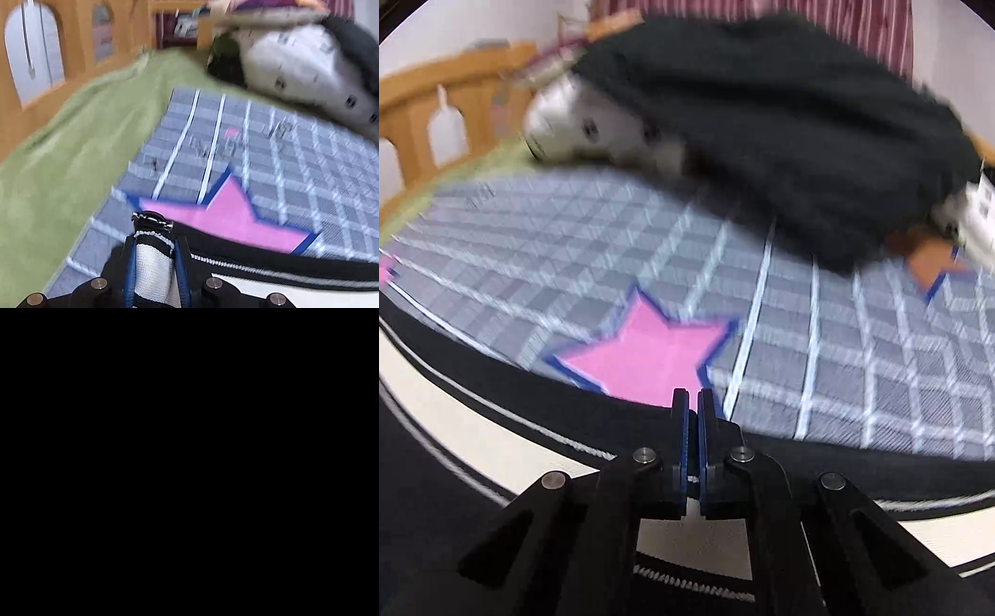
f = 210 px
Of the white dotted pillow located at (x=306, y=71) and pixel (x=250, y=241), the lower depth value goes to pixel (x=250, y=241).
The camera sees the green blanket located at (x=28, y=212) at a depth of 15.1 centimetres.
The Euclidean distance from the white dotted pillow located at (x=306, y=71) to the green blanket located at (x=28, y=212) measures 50.3 centimetres.
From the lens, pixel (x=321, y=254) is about 15.1 centimetres away.
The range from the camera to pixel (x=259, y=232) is 16.9 centimetres.
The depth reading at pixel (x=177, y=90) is 34.9 centimetres.
